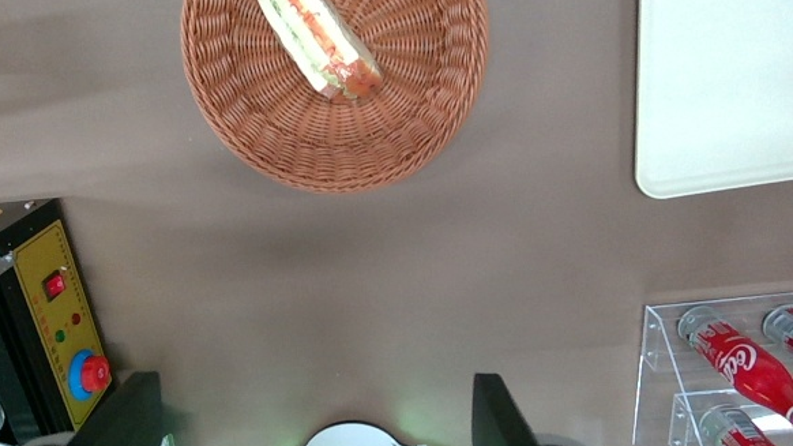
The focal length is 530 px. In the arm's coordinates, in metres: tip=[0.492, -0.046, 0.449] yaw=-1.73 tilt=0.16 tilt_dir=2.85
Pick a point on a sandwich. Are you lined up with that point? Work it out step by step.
Sandwich: at (334, 60)
Where the gripper would land: (355, 131)
Error right in the image ~ -0.013 m
Error up in the image ~ 0.080 m
Image right, in the arm's axes = (cos(yaw), sin(yaw)) = (cos(-1.73), sin(-1.73)) = (-0.159, -0.987)
Image up, in the arm's axes = (-sin(yaw), cos(yaw)) = (0.987, -0.159)
Move = error right * image right + error up * image up = -0.013 * (-0.159, -0.987) + 0.080 * (0.987, -0.159) = (0.081, 0.000) m
New position = tip + move = (0.492, -0.046) + (0.081, 0.000) = (0.573, -0.046) m
Length of the move = sqrt(0.081**2 + 0.000**2) = 0.081 m
Lined up (within 0.02 m)? 0.081 >= 0.02, so no
